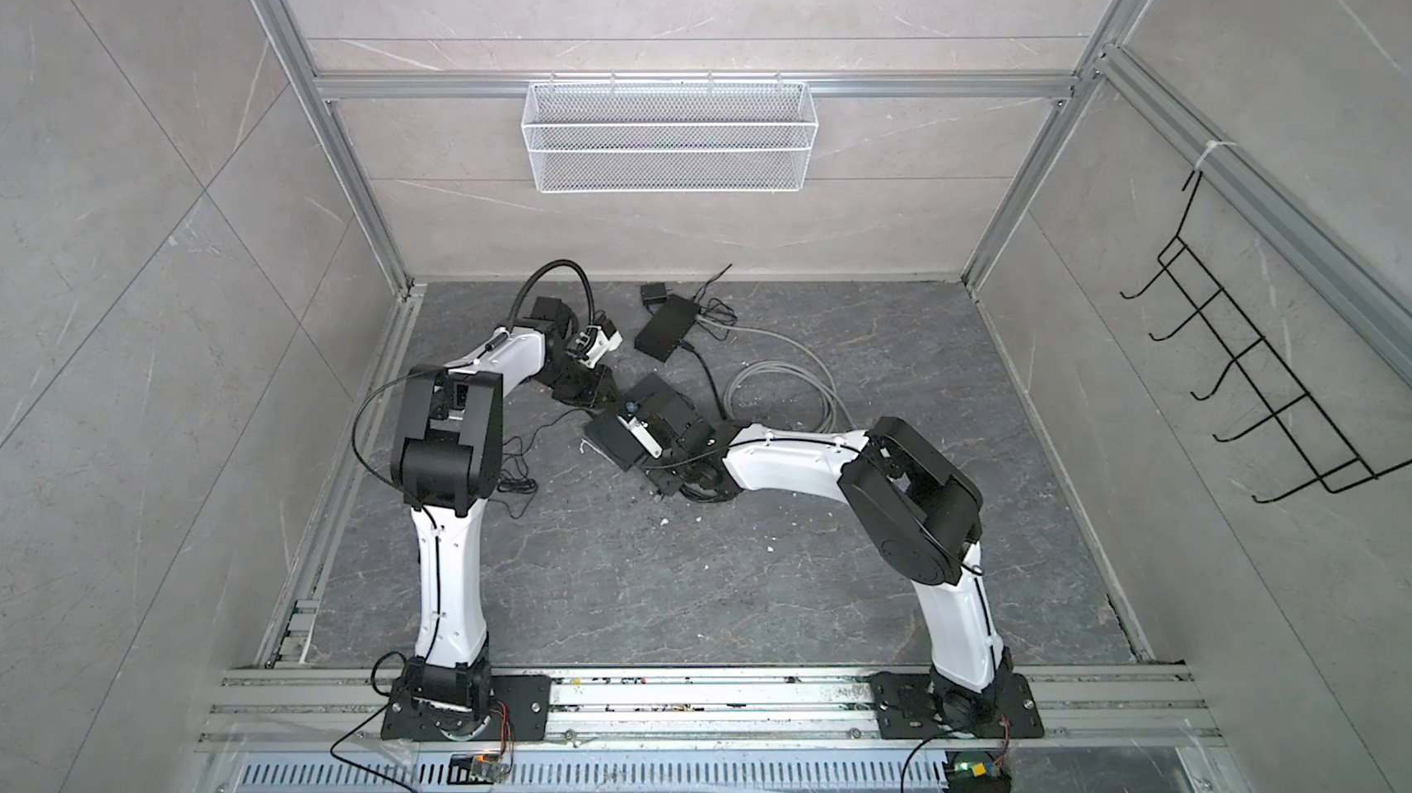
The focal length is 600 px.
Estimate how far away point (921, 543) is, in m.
0.513
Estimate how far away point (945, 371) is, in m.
1.098
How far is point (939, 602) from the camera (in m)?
0.579
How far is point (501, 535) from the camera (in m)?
0.899
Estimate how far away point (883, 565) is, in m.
0.867
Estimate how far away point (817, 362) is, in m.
1.084
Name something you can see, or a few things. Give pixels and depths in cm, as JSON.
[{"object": "black power adapter with cable", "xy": [653, 294], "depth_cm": 121.8}, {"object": "long black ethernet cable", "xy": [682, 341], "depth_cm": 111.6}, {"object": "aluminium mounting rail", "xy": [281, 706], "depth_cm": 75.9}]
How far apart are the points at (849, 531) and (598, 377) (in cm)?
44.3
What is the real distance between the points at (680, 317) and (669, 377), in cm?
13.2
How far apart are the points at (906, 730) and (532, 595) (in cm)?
50.6
